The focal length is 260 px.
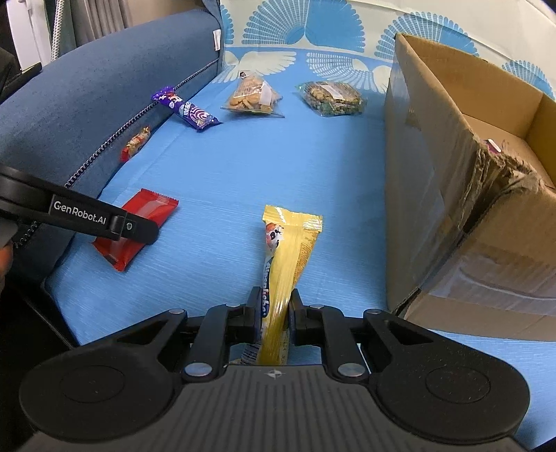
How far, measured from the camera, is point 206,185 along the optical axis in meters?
0.248

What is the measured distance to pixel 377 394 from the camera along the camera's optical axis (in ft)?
0.152

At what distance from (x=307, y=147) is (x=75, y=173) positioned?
26.6 cm

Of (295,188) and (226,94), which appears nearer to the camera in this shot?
(295,188)

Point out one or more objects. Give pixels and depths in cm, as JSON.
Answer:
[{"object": "patterned cushion", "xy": [312, 31], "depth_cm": 43.9}, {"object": "yellow Alpenliebe packet", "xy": [285, 264], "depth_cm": 13.4}, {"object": "open cardboard box", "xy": [468, 194], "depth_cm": 7.4}]

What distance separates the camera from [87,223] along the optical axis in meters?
0.126

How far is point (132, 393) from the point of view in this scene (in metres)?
0.043

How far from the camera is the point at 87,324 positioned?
15.9 centimetres

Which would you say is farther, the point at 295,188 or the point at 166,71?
the point at 166,71

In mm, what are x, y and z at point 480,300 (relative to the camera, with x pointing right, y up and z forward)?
(112, -37, 105)

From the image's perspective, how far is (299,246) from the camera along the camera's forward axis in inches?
5.54

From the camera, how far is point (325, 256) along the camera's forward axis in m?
0.193

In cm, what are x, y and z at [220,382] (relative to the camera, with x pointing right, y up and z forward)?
(-1.2, -3.4, 5.2)

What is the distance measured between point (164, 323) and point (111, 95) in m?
0.307

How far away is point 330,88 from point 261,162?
18.0 cm

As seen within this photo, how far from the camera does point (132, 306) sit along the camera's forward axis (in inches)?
6.69

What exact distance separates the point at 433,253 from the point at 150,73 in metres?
0.403

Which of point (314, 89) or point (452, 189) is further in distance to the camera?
point (314, 89)
